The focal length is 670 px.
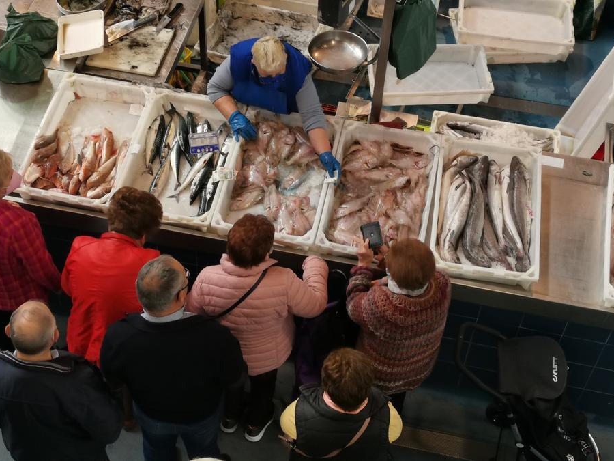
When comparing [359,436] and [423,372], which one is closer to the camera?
[359,436]

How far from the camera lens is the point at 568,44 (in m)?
6.44

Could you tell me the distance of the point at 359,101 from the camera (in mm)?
5089

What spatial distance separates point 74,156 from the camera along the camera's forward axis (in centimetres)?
407

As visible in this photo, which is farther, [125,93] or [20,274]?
[125,93]

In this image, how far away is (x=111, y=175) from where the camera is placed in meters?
3.98

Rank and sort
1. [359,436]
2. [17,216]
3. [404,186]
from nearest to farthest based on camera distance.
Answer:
[359,436] < [17,216] < [404,186]

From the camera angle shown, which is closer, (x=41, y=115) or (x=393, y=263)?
(x=393, y=263)

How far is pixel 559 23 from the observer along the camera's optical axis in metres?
6.60

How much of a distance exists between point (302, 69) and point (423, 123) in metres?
1.72

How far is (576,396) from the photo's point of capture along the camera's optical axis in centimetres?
412

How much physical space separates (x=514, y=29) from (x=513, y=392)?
4.30 m

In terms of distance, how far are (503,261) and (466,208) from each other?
37 centimetres

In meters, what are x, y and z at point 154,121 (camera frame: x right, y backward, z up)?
(-0.96, -4.22, 0.69)

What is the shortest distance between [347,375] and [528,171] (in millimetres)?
2115

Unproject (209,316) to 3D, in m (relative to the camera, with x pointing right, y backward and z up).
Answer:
(-0.43, -3.00, -0.38)

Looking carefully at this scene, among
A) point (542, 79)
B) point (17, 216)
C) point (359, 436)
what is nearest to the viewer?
point (359, 436)

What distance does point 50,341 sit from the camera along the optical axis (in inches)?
104

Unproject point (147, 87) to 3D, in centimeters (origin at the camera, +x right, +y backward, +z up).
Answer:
(-102, -429, 92)

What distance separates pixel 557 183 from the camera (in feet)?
13.2

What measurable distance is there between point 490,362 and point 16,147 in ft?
10.4

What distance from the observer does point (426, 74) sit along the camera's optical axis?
227 inches

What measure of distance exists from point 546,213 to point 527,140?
3.51 ft
